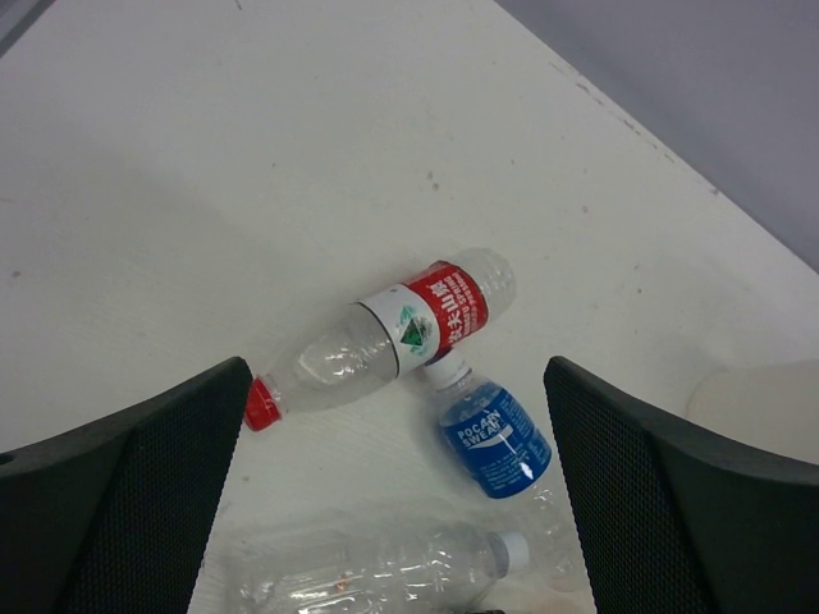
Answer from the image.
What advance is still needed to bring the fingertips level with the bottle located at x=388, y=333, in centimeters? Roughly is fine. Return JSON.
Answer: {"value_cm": 13}
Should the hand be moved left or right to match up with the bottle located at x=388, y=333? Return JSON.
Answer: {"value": "left"}
